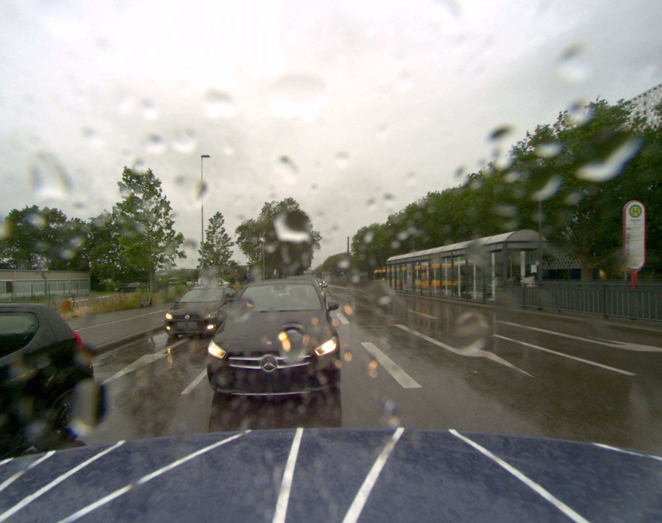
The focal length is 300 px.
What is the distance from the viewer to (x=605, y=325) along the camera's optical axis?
877 cm

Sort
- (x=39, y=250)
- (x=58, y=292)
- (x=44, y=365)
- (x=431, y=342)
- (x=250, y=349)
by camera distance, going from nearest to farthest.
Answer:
(x=44, y=365) < (x=250, y=349) < (x=431, y=342) < (x=58, y=292) < (x=39, y=250)

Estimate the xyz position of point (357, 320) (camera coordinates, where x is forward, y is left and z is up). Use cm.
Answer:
(1130, -93, -224)

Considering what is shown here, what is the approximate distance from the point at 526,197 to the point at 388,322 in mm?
35255

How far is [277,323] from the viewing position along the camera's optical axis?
4250mm

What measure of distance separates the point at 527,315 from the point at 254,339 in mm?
10629

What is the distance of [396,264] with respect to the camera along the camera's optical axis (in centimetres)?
2668

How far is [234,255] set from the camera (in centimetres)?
3042

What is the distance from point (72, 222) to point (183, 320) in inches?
2718

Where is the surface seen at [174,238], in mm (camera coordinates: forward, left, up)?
(19308, 10684, 1584)

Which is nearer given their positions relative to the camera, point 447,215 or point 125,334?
point 125,334

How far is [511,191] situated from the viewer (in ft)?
117

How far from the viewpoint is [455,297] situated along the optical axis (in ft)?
56.4

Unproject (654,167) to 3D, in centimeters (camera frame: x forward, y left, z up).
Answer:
(2525, -2370, 680)

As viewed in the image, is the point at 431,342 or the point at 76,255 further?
the point at 76,255

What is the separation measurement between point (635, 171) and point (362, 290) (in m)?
26.0

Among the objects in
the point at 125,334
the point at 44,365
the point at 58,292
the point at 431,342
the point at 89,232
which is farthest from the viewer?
the point at 89,232

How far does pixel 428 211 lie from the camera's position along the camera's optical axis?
62627 mm

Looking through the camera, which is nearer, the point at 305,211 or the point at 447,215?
the point at 447,215

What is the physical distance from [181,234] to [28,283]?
3866 centimetres

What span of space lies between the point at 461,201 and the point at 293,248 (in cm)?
2933

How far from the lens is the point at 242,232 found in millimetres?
63940

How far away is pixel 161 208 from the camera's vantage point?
18197 mm
